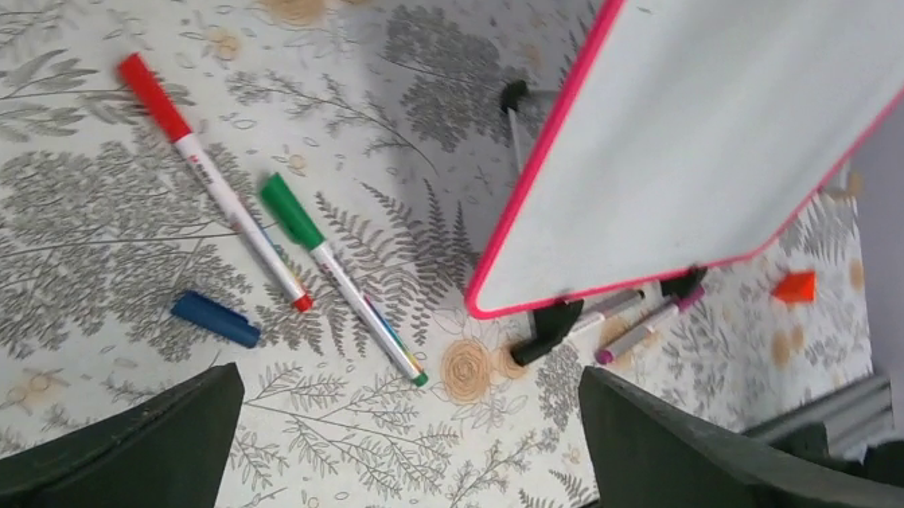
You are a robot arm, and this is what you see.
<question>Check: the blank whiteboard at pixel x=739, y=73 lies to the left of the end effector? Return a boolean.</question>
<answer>false</answer>
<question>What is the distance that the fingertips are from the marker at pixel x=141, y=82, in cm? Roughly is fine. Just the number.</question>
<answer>20</answer>
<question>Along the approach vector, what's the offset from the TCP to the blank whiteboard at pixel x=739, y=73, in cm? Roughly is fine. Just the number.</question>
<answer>20</answer>
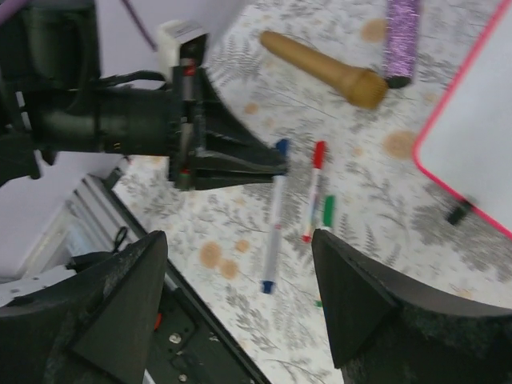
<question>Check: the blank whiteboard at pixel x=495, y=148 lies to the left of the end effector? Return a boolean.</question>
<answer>false</answer>
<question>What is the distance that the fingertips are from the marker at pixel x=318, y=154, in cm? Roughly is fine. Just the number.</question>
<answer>35</answer>
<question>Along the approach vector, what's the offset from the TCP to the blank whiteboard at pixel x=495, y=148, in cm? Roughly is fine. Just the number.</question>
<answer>16</answer>
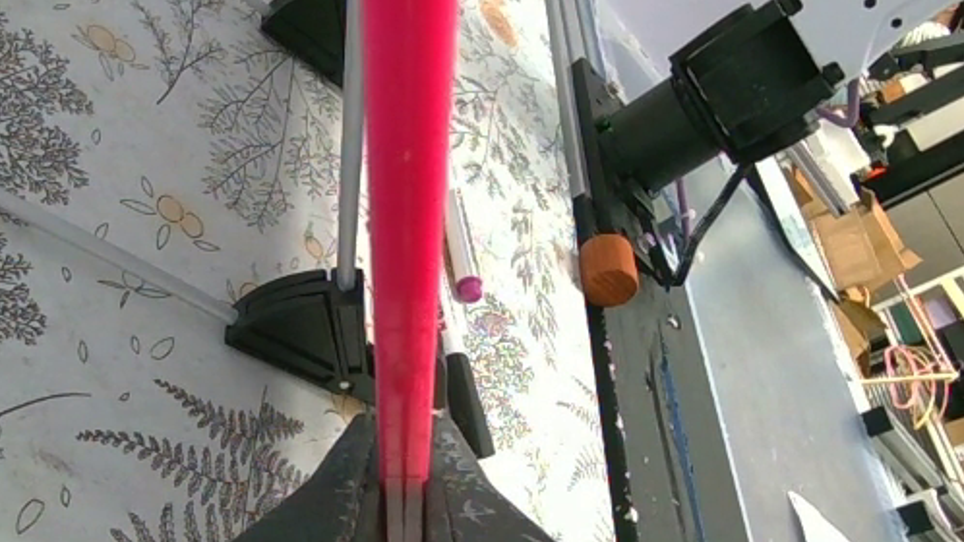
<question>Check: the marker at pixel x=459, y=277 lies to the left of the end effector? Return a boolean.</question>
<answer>false</answer>
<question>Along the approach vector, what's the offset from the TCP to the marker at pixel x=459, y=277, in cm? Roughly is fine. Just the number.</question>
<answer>16</answer>
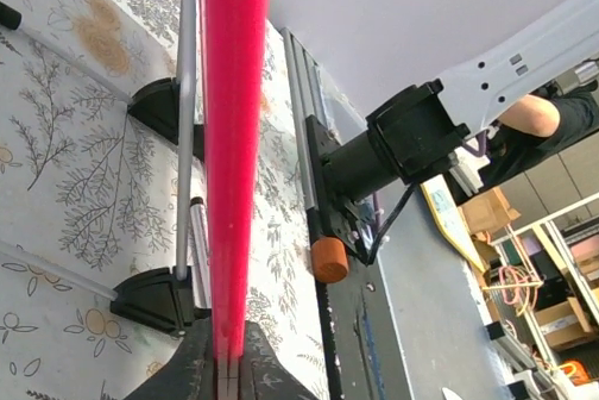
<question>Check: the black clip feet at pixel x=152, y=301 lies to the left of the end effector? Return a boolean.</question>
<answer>true</answer>
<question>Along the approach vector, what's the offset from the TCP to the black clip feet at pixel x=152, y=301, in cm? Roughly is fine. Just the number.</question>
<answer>7</answer>
